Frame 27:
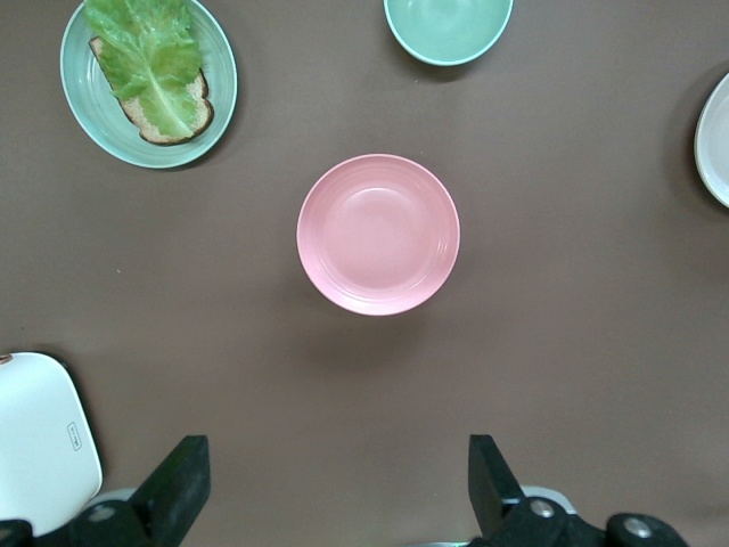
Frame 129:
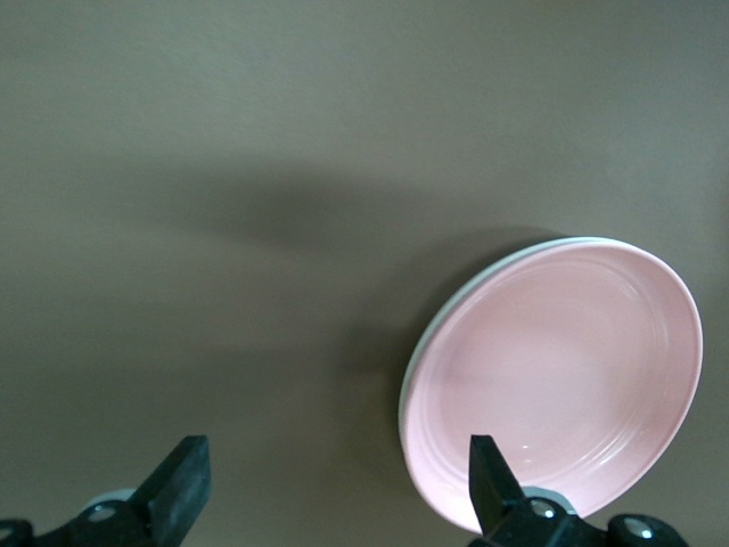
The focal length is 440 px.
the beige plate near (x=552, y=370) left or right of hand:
right
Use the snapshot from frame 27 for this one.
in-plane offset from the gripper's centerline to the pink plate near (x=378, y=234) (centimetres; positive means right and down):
(2.3, -8.3)
